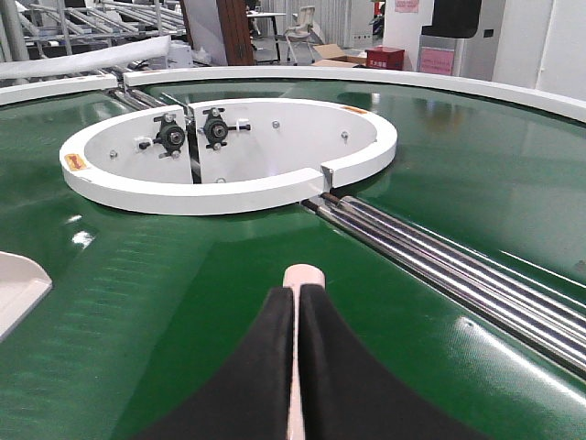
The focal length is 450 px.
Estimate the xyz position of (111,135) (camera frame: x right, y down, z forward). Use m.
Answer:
(-0.377, -0.145, 0.938)

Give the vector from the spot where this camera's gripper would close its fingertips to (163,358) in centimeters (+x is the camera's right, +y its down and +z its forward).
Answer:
(-11.7, 10.7, 28.8)

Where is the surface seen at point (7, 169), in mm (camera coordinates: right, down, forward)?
(-519, -66, 827)

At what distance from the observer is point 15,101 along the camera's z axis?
127.2cm

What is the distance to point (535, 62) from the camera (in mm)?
3121

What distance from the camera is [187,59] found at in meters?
2.004

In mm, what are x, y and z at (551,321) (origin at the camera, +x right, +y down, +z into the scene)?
(252, 113, 448)

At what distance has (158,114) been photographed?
1042 mm

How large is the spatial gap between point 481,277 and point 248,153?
2.516ft

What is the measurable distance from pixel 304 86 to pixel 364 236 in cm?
102.3

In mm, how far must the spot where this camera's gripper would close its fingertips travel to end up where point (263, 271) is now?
415

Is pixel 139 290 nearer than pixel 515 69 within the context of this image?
Yes

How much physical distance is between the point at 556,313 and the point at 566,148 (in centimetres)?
58.1

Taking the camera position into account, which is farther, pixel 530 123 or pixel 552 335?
pixel 530 123

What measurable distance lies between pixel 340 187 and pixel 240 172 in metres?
0.490

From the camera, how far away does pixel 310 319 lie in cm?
9.9

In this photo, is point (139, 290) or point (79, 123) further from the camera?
point (79, 123)

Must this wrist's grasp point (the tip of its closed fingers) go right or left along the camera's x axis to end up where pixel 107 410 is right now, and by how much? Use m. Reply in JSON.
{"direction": "left", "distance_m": 0.147}

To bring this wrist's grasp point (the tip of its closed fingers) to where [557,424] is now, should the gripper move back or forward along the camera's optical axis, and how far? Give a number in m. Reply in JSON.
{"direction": "forward", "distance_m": 0.222}

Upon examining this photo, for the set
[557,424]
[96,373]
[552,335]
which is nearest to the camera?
[557,424]

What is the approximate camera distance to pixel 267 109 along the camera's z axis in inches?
45.26

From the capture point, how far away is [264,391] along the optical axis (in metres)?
0.070

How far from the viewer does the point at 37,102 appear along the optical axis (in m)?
1.297

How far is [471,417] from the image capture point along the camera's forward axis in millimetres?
349

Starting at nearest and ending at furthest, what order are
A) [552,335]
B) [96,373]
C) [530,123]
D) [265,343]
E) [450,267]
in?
[265,343], [96,373], [552,335], [450,267], [530,123]

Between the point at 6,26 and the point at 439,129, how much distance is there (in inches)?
84.08

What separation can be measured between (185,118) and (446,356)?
2.814ft
